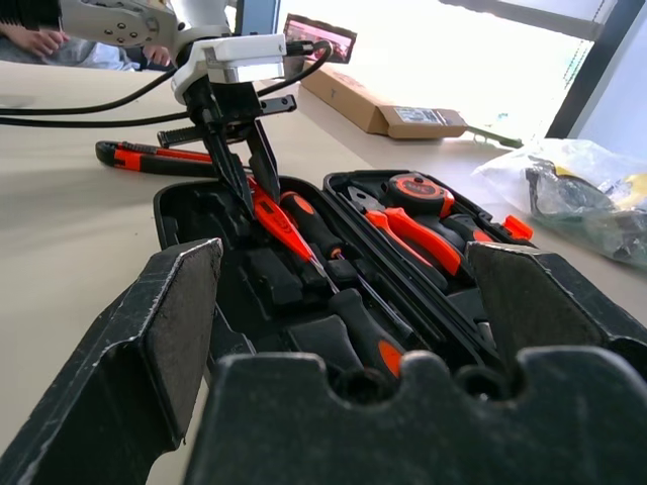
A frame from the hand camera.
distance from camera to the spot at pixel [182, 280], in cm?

Depth: 7.3 cm.

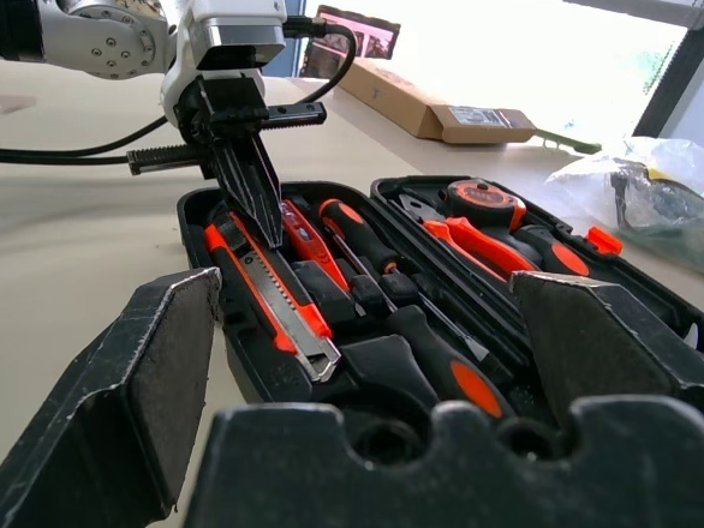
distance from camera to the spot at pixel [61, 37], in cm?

Depth: 27.3 cm.

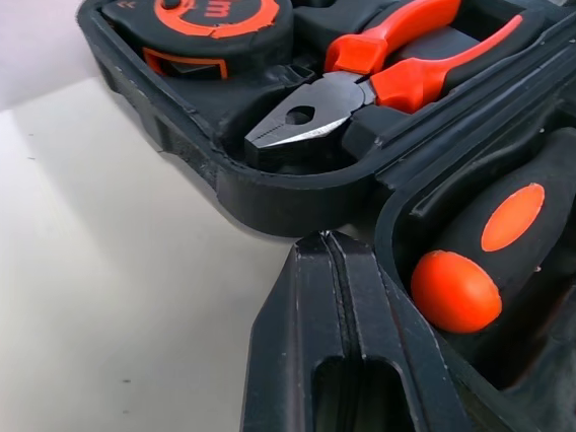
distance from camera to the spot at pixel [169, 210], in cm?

Depth: 12.8 cm.

